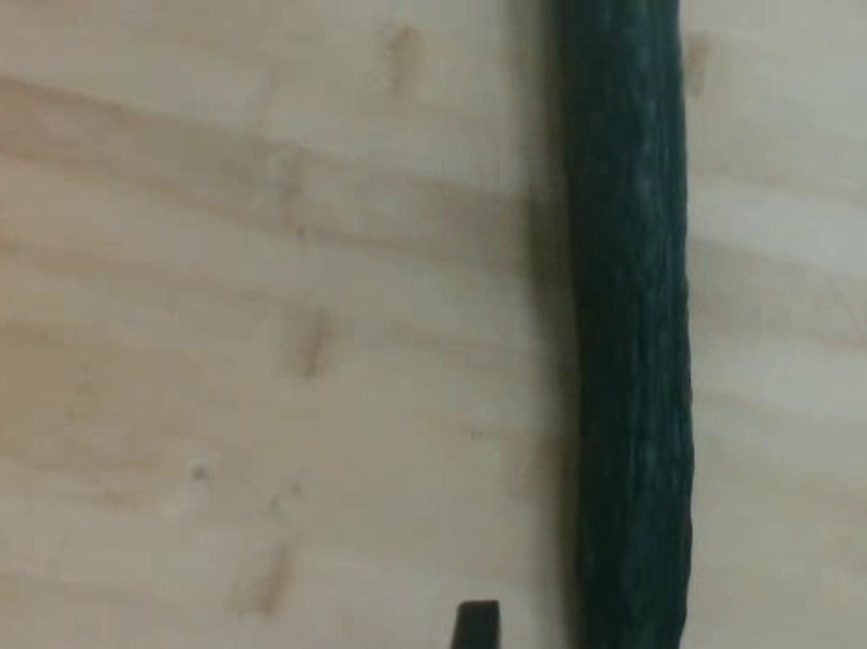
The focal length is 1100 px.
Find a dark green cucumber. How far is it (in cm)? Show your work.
Position in the image: (617, 44)
Edge pixels: (581, 396), (690, 392)
Size in the image = √((690 - 581)² + (396 - 392)²) = 109 px
Physical size ≈ 3.3 cm
Distance = focal length × physical size / size in the image = 1100 × 3.3 / 109 = 33.3 cm
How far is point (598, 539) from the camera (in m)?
0.32
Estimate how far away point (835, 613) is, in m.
0.35
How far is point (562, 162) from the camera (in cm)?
35.8
